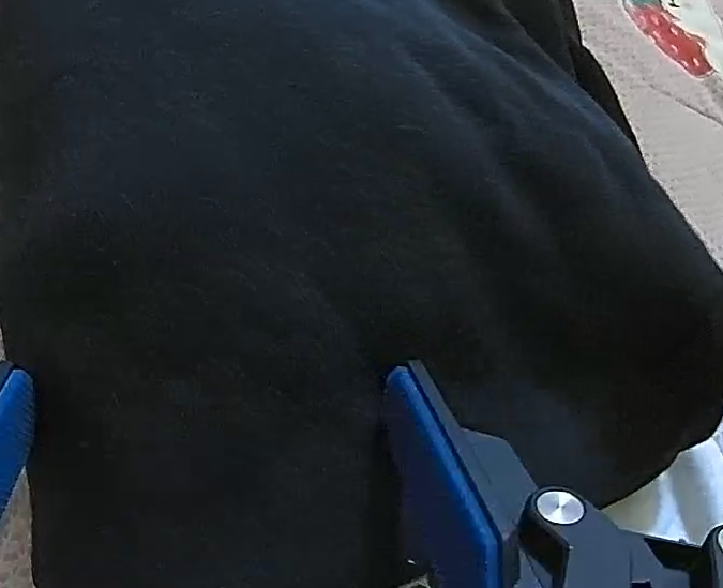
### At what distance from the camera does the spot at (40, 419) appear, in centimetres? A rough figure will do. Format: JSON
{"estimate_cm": 11}

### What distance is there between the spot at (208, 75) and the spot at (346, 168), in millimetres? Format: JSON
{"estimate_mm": 33}

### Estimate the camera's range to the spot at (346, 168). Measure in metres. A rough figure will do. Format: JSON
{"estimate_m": 0.13}

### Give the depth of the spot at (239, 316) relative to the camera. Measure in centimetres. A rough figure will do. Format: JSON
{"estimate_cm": 11}

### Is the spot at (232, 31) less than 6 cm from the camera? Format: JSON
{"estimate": false}

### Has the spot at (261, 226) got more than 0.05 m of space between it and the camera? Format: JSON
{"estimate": true}

